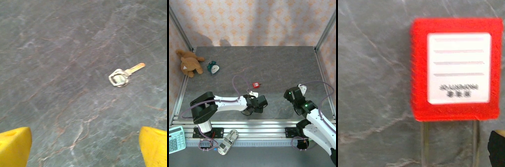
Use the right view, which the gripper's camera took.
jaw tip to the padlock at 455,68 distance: 1.7 in.
